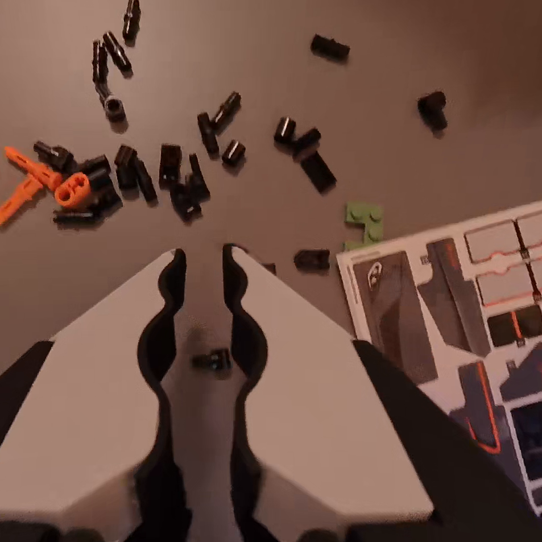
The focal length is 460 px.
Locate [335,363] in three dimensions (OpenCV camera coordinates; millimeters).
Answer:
(12, 18, 91)

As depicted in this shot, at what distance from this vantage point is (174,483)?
0.585ft

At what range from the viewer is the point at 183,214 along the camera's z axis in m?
0.186

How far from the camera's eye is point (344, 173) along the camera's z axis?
0.205 meters

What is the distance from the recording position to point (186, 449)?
0.181 meters

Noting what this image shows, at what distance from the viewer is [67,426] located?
7.0 centimetres

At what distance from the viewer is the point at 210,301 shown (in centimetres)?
18.9

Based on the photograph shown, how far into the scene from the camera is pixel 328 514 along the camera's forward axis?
0.064m

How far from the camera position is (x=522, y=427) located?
0.688ft

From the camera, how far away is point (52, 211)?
0.179 metres

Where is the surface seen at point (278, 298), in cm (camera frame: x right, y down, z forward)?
(0.1, 0.7, 10.8)
